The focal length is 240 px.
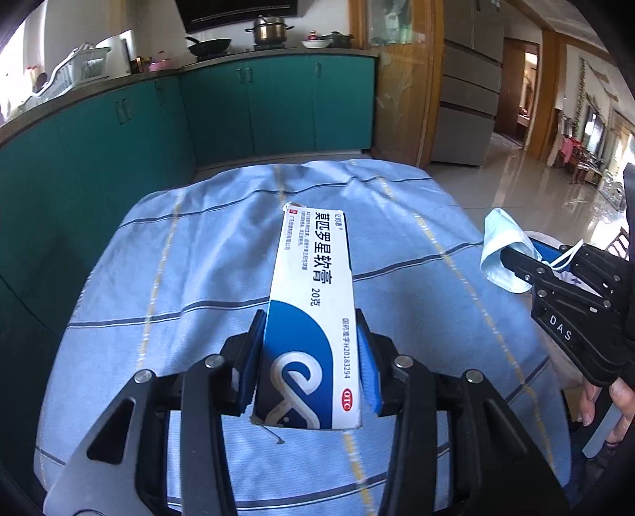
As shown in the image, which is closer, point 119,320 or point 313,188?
point 119,320

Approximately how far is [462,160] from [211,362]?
2145 millimetres

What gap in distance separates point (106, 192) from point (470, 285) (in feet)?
3.117

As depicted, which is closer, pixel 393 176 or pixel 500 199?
pixel 393 176

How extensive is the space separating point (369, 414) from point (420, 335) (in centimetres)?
7.6

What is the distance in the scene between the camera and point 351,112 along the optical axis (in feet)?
4.717

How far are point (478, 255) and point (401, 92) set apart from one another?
4.182 ft

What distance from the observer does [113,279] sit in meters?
0.223

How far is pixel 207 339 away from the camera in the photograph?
175 mm

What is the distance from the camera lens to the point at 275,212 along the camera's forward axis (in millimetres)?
293

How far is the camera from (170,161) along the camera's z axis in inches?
42.80

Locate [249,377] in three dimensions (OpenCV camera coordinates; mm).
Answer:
(-21, 44, 78)

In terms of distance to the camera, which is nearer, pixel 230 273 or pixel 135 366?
pixel 135 366

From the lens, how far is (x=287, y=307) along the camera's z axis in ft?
0.353

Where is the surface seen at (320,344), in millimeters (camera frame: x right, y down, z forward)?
(5, 37, 98)

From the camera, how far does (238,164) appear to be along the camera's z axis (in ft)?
5.146

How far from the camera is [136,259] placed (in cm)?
24.6
